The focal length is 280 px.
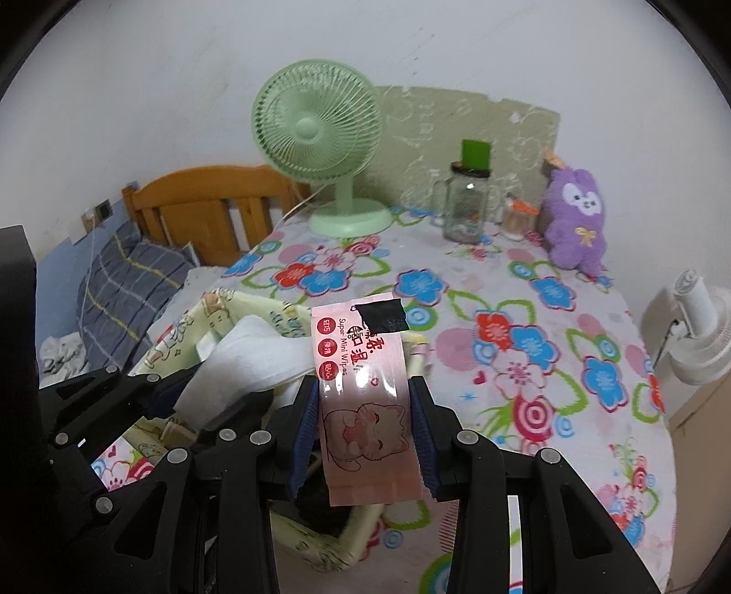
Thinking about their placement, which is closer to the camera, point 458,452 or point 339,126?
point 458,452

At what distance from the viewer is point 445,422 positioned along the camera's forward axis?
0.09 metres

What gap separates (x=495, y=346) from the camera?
0.30 meters

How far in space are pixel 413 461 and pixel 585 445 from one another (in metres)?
0.23

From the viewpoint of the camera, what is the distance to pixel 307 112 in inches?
12.62

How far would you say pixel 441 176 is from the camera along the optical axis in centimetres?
53.6

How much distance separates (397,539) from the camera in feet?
0.52

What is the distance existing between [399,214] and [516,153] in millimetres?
293

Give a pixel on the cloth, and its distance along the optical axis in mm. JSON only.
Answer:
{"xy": [246, 352], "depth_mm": 125}

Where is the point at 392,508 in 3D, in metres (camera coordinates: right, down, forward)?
(0.022, 0.151, 0.179)

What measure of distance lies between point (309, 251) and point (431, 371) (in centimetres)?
29.9

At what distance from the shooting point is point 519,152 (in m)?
0.44

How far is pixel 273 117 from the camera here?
0.34 meters

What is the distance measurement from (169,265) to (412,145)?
81.9 cm

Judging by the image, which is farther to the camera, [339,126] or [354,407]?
[339,126]

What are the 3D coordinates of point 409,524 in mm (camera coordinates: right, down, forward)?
(35, 161, 168)

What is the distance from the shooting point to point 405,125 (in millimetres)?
487

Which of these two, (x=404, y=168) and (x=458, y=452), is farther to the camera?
(x=404, y=168)
